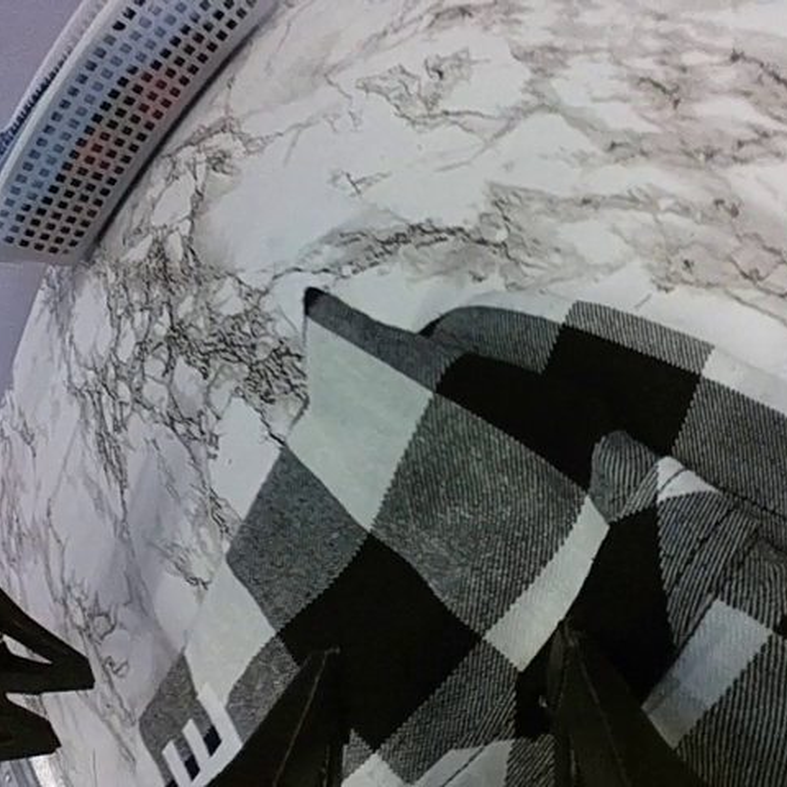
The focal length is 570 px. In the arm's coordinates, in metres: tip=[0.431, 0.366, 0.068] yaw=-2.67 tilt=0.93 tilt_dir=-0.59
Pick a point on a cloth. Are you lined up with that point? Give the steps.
Cloth: at (517, 468)
Spot straight below the gripper: (480, 662)
Error right in the picture ≈ 0.009 m
Error up in the picture ≈ 0.042 m
Picture right, in the arm's axes = (cos(yaw), sin(yaw)) = (cos(-2.67), sin(-2.67)) = (-0.891, -0.454)
Picture up, in the arm's axes = (-sin(yaw), cos(yaw)) = (0.454, -0.891)
Move = error right × picture right + error up × picture up = 0.009 × (-0.891, -0.454) + 0.042 × (0.454, -0.891) = (0.011, -0.042) m
New position = tip + move = (0.431, 0.366) + (0.011, -0.042) = (0.442, 0.324) m
Distance to move = √(0.011² + (-0.042)²) = 0.043 m
Lined up (within 0.02 m)? 0.043 ≥ 0.02, so no
